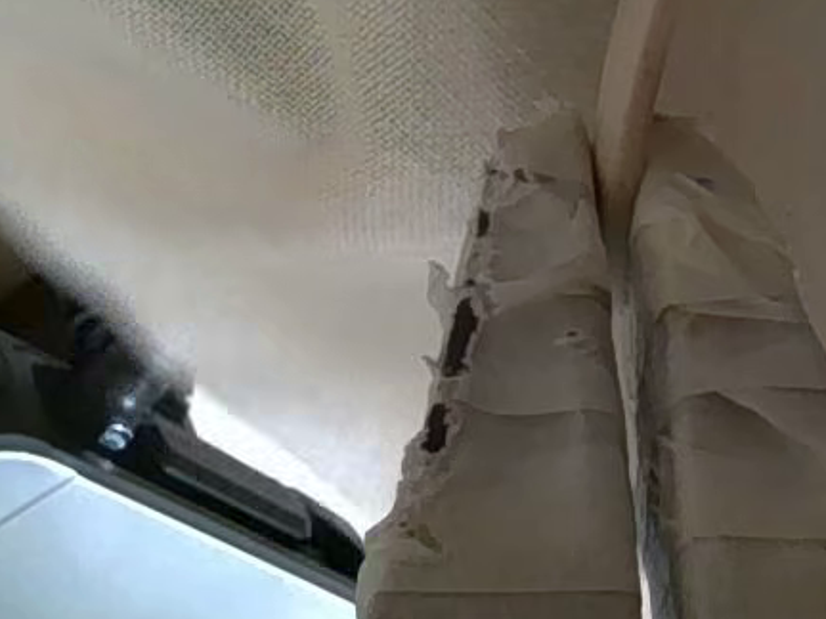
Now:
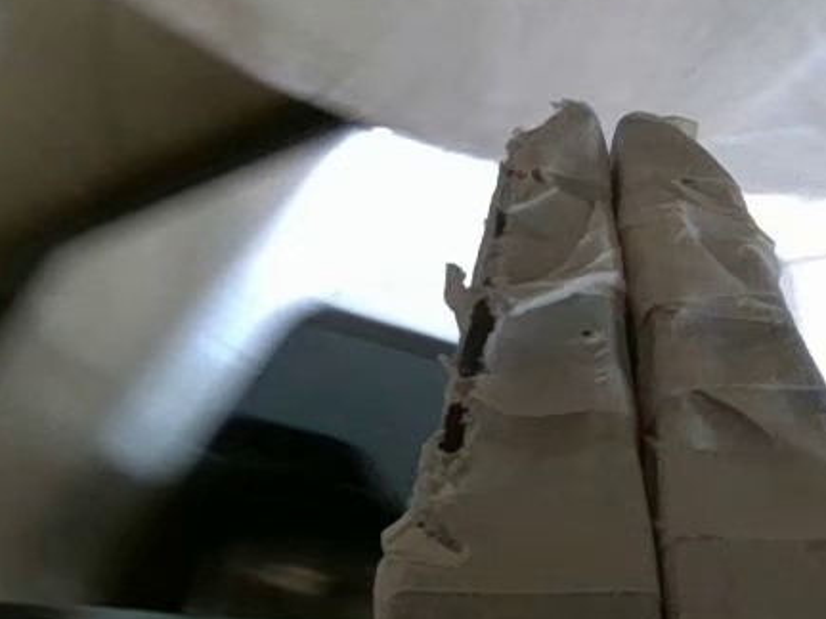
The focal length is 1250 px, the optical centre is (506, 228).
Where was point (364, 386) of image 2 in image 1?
out of view
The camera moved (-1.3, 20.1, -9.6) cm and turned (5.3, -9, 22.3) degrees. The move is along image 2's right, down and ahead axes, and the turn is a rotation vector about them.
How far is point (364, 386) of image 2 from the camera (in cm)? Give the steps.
Match in image 1: out of view, so can't triangulate
Depth by eye ≈ 53.8 cm
